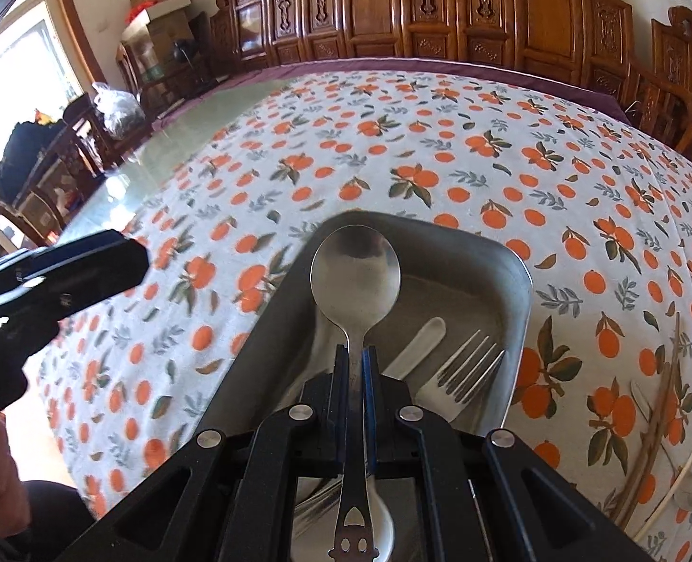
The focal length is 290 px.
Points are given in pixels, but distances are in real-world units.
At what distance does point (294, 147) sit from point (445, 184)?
199 mm

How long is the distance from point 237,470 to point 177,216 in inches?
13.08

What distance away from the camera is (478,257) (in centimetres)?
15.0

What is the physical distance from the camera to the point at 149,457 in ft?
0.506

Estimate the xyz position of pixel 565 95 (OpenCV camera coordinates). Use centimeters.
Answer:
(66.9, -57.5, 57.4)

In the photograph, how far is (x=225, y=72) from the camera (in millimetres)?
1347

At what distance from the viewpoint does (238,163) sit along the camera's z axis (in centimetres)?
34.9

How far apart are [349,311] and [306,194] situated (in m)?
0.177

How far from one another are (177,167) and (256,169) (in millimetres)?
196

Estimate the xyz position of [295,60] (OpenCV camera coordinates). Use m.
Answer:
(-0.257, -1.085, 1.134)

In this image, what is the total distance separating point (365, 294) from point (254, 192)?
0.722ft

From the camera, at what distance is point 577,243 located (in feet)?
0.611

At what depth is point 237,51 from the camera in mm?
1217

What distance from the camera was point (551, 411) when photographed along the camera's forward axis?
12.9cm

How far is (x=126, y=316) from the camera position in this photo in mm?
238

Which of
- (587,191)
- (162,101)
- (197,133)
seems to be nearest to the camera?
(587,191)

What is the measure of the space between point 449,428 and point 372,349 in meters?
0.054

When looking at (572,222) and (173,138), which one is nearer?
(572,222)

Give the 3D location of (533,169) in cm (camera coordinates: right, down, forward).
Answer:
(19.3, -11.7, 24.3)

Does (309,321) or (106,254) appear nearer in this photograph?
(106,254)

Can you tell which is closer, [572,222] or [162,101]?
[572,222]

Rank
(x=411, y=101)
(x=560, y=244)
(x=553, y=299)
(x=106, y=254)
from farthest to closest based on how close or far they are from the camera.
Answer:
1. (x=411, y=101)
2. (x=560, y=244)
3. (x=553, y=299)
4. (x=106, y=254)

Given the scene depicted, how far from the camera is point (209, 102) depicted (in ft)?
2.076
